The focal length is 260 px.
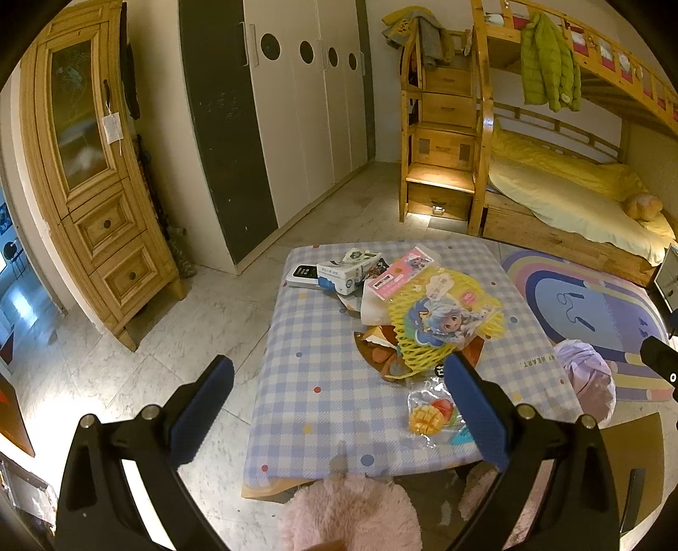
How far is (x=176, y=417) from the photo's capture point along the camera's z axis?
0.205 ft

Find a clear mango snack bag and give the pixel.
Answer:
(432, 418)

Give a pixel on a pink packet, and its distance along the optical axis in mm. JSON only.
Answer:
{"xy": [398, 276], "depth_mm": 324}

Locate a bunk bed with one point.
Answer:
(572, 204)

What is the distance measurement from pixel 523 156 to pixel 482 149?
103.2cm

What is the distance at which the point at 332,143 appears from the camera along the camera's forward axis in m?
1.75

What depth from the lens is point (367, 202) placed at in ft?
5.92

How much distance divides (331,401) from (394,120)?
9.306ft

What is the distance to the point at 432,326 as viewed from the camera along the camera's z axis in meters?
0.27

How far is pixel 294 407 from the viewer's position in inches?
11.96

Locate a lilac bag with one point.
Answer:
(587, 382)

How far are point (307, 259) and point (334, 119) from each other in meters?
1.63

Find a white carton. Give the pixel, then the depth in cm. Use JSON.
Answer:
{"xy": [348, 271], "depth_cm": 39.9}

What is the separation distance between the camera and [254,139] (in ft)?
3.50

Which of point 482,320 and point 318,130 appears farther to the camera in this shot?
point 318,130

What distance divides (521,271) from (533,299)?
0.22 m

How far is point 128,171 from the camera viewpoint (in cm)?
69.2

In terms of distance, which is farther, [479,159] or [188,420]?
[479,159]

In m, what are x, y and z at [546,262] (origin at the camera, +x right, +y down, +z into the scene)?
(1.189, -0.139, 1.125)

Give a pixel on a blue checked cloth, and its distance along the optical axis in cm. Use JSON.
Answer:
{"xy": [322, 373], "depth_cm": 34.1}

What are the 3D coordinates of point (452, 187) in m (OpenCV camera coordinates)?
(0.638, -0.547, 1.273)

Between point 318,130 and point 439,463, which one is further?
point 318,130

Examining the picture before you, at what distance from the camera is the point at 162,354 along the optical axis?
0.89 m
